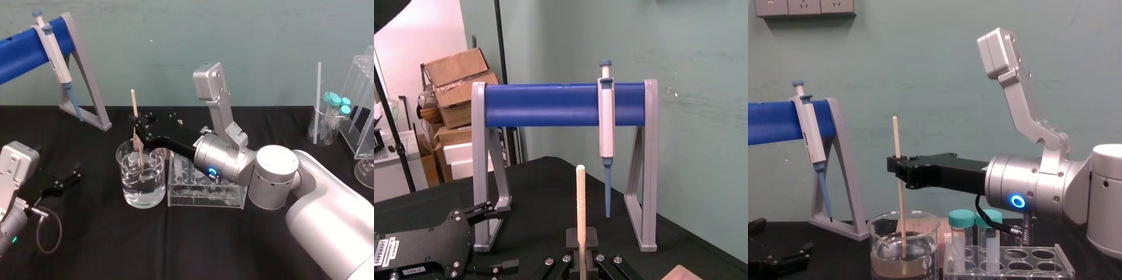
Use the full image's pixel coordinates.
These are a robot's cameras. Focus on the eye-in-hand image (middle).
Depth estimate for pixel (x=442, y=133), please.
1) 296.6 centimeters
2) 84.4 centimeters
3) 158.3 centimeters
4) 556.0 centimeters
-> 3)
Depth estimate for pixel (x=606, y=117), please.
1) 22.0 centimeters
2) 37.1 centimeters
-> 2)
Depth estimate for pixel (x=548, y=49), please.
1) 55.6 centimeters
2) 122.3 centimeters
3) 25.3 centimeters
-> 2)
